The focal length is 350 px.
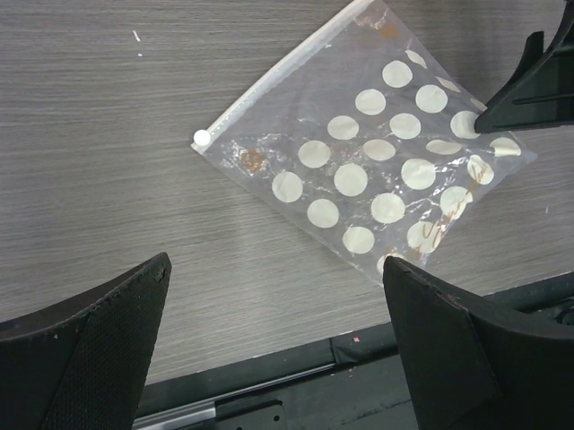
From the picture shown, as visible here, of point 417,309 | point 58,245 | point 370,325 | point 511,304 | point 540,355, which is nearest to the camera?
point 540,355

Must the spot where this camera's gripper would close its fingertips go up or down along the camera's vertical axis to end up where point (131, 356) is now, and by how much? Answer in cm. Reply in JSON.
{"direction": "down", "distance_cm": 2.6}

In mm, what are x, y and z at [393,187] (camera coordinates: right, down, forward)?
(92, -26, 307)

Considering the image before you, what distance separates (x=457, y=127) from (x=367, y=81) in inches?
3.95

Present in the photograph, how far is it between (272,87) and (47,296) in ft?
0.958

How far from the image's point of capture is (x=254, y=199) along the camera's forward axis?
0.364 meters

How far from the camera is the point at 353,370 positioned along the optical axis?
0.401 metres

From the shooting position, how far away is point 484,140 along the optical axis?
12.58 inches

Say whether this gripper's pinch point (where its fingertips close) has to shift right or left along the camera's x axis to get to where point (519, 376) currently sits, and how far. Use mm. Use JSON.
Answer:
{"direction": "right", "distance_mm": 47}

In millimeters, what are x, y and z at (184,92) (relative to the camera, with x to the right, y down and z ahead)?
(-101, -121, 342)

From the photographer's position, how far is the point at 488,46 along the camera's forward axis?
1.475 feet

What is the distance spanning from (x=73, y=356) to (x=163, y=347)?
0.289 meters

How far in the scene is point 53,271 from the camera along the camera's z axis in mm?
312

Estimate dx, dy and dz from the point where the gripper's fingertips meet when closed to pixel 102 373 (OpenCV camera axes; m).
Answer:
(-0.045, 0.023, -0.057)

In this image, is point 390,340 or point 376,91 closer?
point 376,91

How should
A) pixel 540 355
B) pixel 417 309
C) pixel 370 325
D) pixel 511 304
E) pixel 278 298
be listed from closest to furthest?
pixel 540 355 < pixel 417 309 < pixel 278 298 < pixel 370 325 < pixel 511 304

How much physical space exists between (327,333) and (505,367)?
1.099ft

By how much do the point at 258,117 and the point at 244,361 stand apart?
0.255 metres

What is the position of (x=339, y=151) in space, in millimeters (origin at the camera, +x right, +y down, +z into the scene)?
(47, -59, 320)

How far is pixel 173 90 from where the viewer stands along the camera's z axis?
0.339 m

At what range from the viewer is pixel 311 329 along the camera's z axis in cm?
38.5

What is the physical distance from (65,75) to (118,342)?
0.306 metres

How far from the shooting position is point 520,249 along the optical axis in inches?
18.58

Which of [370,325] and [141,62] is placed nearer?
[141,62]

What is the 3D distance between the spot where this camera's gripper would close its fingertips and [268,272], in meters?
0.225

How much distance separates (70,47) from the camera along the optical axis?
313 mm

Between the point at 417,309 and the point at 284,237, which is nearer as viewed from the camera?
the point at 417,309
